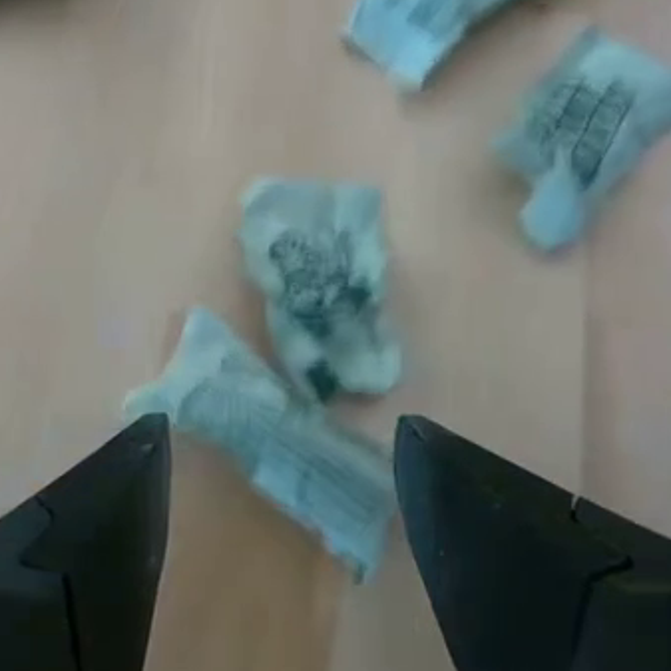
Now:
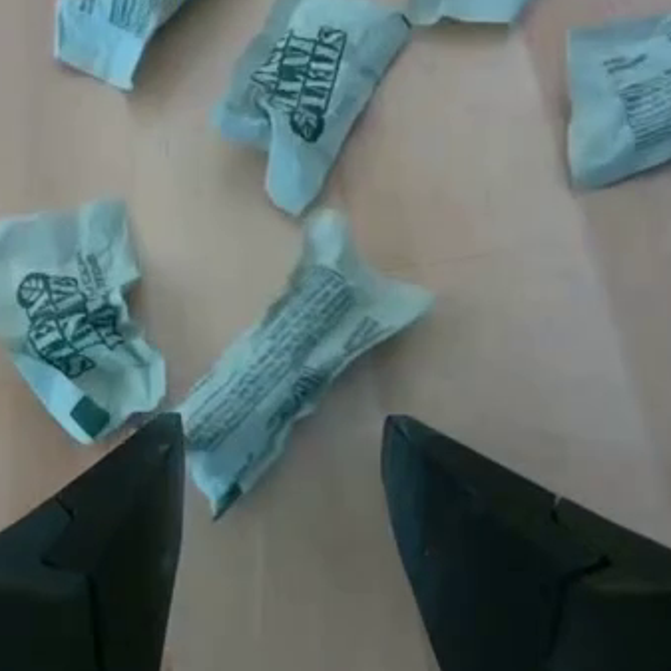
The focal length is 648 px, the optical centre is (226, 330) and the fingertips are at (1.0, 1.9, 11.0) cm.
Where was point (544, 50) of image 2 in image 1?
out of view
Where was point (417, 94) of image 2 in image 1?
out of view
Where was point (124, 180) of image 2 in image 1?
[384, 171]
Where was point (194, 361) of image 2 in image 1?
[421, 357]
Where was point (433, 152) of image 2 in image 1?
out of view
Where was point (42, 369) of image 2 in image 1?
[289, 323]
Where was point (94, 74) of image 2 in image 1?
[377, 61]
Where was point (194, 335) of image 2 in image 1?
[424, 332]
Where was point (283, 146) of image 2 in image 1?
[557, 185]
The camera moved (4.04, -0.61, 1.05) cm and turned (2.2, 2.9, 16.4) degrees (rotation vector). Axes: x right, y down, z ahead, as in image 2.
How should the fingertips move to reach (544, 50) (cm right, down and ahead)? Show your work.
Match in image 1: out of view, so can't triangulate
Depth by eye ≈ 13.9 cm
Right of the camera = (x - centre x) * depth / focal length = (544 - 226) * 13.9 / 648 = 6.8 cm
Down from the camera = (y - centre y) * depth / focal length = (50 - 330) * 13.9 / 648 = -6.0 cm
Offset = (right, down, depth) - fingertips = (6.8, -6.0, 13.9) - (1.0, 1.9, 11.0) = (5.8, -7.9, 2.9) cm
Between the fingers? no
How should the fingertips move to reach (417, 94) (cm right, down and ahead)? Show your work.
Match in image 1: out of view, so can't triangulate
Depth by eye ≈ 13.9 cm
Right of the camera = (x - centre x) * depth / focal length = (417 - 226) * 13.9 / 648 = 4.1 cm
Down from the camera = (y - centre y) * depth / focal length = (94 - 330) * 13.9 / 648 = -5.1 cm
Offset = (right, down, depth) - fingertips = (4.1, -5.1, 13.9) - (1.0, 1.9, 11.0) = (3.1, -7.0, 2.9) cm
Between the fingers? no
